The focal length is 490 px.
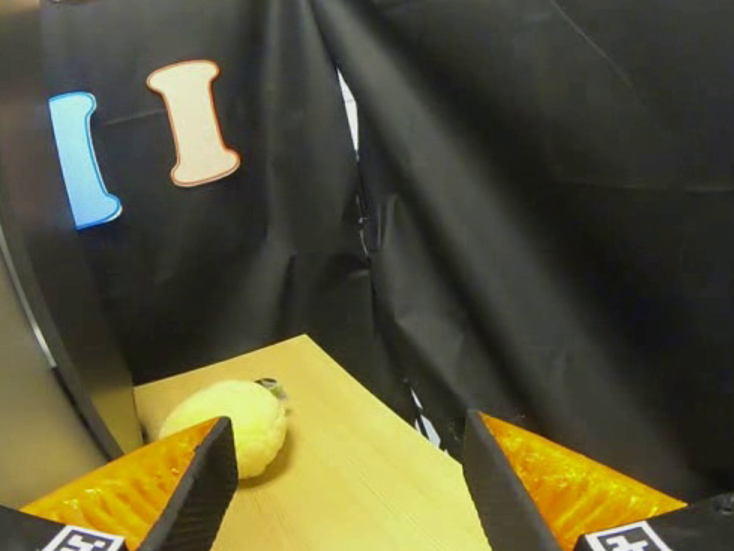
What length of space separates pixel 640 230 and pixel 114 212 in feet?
3.027

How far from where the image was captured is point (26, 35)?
37.4 centimetres

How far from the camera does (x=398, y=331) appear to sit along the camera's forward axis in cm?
102.5

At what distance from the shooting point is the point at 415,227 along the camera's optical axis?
959 mm

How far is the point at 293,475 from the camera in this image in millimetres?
591

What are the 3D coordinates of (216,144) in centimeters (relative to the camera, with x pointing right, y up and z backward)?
(-33.5, 32.5, -99.7)

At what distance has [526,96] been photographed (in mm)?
629

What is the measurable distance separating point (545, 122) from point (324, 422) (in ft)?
1.959

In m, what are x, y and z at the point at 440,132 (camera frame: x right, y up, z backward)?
(0.132, 0.281, -0.804)

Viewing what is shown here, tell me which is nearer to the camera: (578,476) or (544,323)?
(578,476)

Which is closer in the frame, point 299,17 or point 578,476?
point 578,476

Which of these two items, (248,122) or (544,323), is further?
(248,122)

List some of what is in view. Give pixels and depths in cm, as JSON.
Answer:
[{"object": "yellow plush toy", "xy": [257, 440], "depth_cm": 57.9}]

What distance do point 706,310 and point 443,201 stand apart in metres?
0.485

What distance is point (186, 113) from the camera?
0.943 metres

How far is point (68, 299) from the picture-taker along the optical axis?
410 millimetres

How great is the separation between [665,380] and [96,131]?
3.751 feet

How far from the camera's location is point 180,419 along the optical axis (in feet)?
1.912
